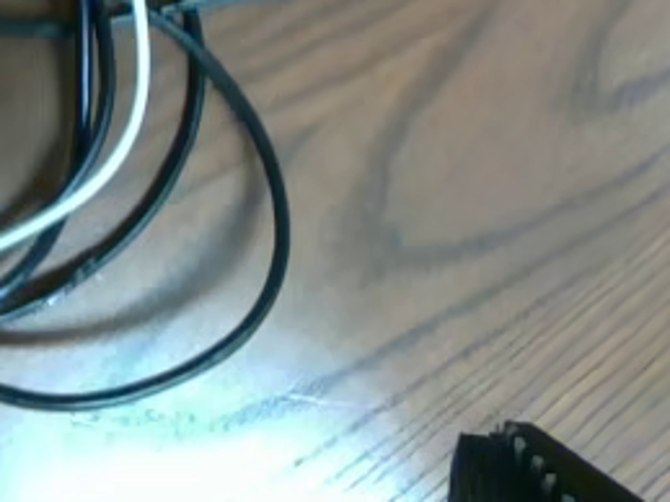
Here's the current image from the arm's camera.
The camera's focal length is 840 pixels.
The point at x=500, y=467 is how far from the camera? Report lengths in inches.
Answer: I'd estimate 3.9 inches.
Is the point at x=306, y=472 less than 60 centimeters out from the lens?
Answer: yes
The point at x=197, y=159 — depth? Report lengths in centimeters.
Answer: Maybe 24.8 centimeters.
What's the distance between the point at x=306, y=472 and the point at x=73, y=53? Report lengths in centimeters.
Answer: Roughly 14.5 centimeters in a straight line.
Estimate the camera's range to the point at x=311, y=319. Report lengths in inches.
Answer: Roughly 10.4 inches.
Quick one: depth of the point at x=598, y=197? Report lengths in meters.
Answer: Depth: 0.309 meters.
